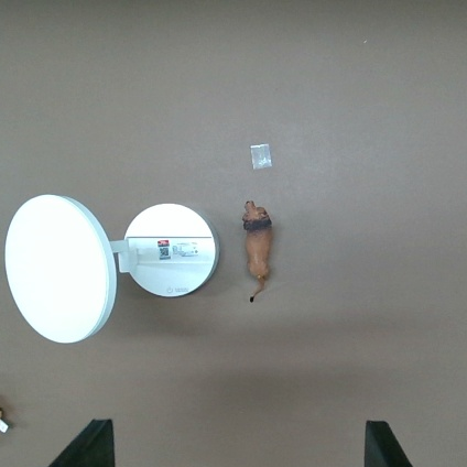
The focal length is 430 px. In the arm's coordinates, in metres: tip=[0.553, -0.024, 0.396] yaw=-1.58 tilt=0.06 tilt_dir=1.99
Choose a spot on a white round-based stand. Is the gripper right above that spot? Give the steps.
White round-based stand: pixel (60, 261)
Going straight down, the gripper lands at: (276, 282)
Gap right in the image: about -0.157 m
Gap up in the image: about 0.053 m
Image right, in the arm's axes = (cos(yaw), sin(yaw)) = (cos(-1.58), sin(-1.58)) = (-0.009, -1.000)
Image up, in the arm's axes = (-sin(yaw), cos(yaw)) = (1.000, -0.009)
Move = gap right * image right + gap up * image up = -0.157 * (-0.009, -1.000) + 0.053 * (1.000, -0.009) = (0.054, 0.157) m
Target = tip + move = (0.553, -0.024) + (0.054, 0.157) = (0.607, 0.133) m
Length of the move = sqrt(0.054^2 + 0.157^2) = 0.166 m
Lined up (within 0.02 m)? 0.166 >= 0.02, so no
